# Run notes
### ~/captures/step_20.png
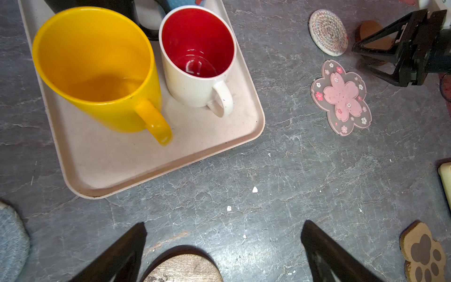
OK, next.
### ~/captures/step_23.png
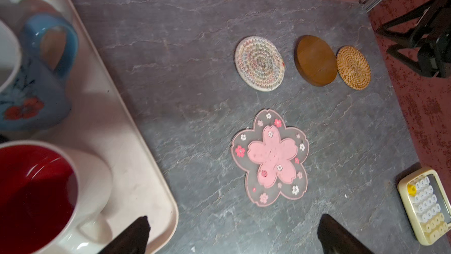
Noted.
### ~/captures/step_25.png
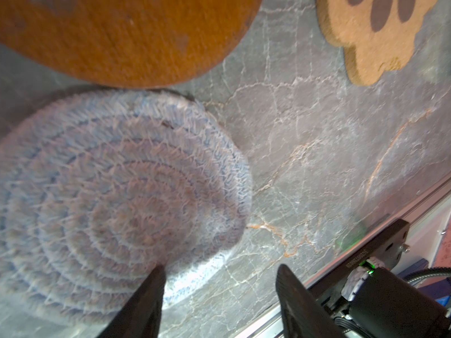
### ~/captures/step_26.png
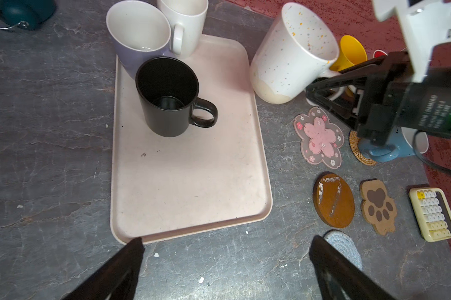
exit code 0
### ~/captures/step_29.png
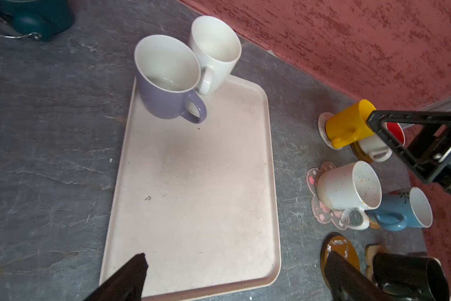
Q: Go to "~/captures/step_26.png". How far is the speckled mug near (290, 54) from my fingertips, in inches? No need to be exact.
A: 8
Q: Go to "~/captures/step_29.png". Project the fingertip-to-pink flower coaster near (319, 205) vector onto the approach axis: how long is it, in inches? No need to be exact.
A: 10
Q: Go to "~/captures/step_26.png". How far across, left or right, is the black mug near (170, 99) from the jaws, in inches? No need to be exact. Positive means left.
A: +4
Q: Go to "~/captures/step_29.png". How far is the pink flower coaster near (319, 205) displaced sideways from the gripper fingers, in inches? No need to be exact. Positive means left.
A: -8
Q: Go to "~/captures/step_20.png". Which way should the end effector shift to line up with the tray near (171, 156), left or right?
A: left
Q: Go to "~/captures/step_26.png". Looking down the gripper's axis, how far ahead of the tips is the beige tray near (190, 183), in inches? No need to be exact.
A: 7
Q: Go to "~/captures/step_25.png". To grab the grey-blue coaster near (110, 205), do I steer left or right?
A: left
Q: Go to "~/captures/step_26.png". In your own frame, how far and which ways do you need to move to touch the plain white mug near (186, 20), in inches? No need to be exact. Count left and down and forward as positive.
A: +2, -5, +10
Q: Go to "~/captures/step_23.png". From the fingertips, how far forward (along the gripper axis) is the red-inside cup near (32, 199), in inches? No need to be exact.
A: 3
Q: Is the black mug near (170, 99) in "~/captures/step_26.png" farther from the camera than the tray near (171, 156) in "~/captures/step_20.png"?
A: yes
